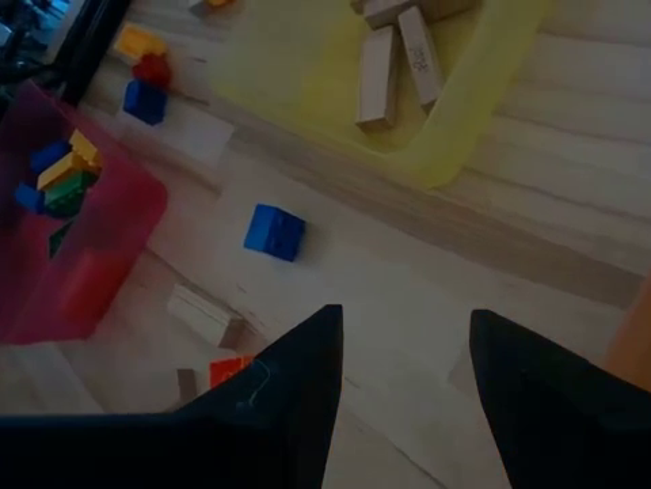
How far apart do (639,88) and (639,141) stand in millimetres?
31

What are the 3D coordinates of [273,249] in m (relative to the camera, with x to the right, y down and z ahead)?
(-0.034, 0.003, 0.302)

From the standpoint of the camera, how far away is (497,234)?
0.241 metres

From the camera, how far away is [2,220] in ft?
1.859

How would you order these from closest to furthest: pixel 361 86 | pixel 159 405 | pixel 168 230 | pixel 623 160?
pixel 623 160 → pixel 361 86 → pixel 159 405 → pixel 168 230

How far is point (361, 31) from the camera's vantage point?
0.341 metres

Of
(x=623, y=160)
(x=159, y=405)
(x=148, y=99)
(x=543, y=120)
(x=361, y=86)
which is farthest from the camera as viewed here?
(x=148, y=99)

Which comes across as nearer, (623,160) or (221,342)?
(623,160)

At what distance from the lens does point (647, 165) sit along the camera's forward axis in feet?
0.675

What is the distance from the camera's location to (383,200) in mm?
291

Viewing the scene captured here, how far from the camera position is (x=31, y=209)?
509mm

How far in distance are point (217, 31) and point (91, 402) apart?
37.2 cm

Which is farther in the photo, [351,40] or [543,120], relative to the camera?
[351,40]

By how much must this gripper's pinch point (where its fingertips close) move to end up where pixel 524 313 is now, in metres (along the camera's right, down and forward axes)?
(0.083, 0.017, 0.115)

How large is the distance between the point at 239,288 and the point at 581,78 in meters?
0.269

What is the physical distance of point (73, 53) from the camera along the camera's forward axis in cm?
59.4

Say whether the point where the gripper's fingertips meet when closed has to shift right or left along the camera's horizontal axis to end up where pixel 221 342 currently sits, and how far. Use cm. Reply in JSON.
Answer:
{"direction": "left", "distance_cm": 9.5}

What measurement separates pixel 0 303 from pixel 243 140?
274 mm

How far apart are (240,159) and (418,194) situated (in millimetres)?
174

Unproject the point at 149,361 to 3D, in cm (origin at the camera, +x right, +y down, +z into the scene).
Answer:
(-14.5, 9.8, 38.2)

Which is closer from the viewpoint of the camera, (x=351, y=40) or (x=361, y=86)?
(x=361, y=86)

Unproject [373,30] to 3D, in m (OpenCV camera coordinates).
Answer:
(0.037, -0.162, 0.332)

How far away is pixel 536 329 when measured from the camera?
21.7 centimetres

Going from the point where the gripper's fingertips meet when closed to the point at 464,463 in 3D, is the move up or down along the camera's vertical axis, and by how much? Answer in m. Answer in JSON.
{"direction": "down", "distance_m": 0.095}

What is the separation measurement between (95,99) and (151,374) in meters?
0.368

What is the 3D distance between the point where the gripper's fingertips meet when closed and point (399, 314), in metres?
0.160

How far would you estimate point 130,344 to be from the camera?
0.402 metres
